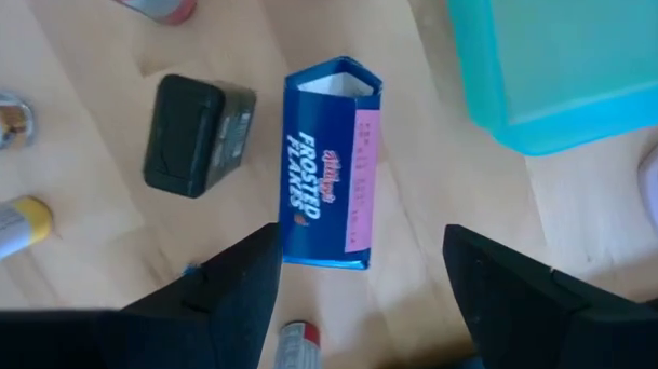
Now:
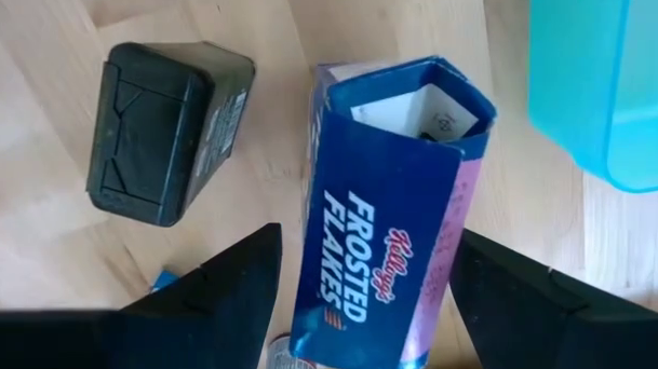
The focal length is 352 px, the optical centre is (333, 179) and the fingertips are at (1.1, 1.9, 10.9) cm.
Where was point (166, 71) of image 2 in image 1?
[196, 89]
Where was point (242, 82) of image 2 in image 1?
[246, 102]
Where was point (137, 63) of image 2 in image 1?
[177, 84]
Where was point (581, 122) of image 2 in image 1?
[492, 106]
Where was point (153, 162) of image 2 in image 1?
[186, 149]
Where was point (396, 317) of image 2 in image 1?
[337, 213]
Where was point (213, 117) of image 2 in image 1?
[225, 121]
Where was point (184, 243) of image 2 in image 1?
[204, 242]
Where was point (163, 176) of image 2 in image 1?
[191, 158]
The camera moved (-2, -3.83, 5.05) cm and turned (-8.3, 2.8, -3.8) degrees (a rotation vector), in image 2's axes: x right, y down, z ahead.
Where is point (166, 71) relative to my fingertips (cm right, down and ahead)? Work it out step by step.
Same point in image 1: (196, 89)
Lens distortion: small
Corrected for the turn = (196, 89) rotated by (8.3, -2.8, 3.8) degrees = (177, 19)
Disparity in y = 19 - 71 = -52 px
Pixels from centre = 19 - 179 = -160 px
Depth = (focal length × move down - pixels from centre × move ahead) / disparity = (352 × (-3.83) - (-160) × 5.05) / (-52) = (-1348.16 - (-808)) / (-52) = -540.16 / (-52) = 10.4 cm
Right of the camera = (x - centre x) × depth / focal length = (166 - 333) × 10.4 / 352 = -4.9 cm
Down from the camera = (y - centre y) × depth / focal length = (71 - 179) × 10.4 / 352 = -3.2 cm
From the fingertips = (right, down, depth) - fingertips = (-4.9, -3.2, 10.4) - (1.1, 1.9, 10.9) = (-6.0, -5.1, -0.5) cm
Between the fingers? no
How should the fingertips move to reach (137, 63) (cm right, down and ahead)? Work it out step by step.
Same point in image 1: (177, 84)
Lens distortion: small
Corrected for the turn = (177, 84) rotated by (8.3, -2.8, 3.8) degrees = (156, 12)
Disparity in y = 12 - 63 = -51 px
Pixels from centre = 12 - 179 = -167 px
Depth = (focal length × move down - pixels from centre × move ahead) / disparity = (352 × (-3.83) - (-167) × 5.05) / (-51) = (-1348.16 - (-843.35)) / (-51) = -504.81 / (-51) = 9.9 cm
Right of the camera = (x - centre x) × depth / focal length = (137 - 333) × 9.9 / 352 = -5.5 cm
Down from the camera = (y - centre y) × depth / focal length = (63 - 179) × 9.9 / 352 = -3.3 cm
From the fingertips = (right, down, depth) - fingertips = (-5.5, -3.3, 9.9) - (1.1, 1.9, 10.9) = (-6.6, -5.2, -1.0) cm
Between the fingers? no
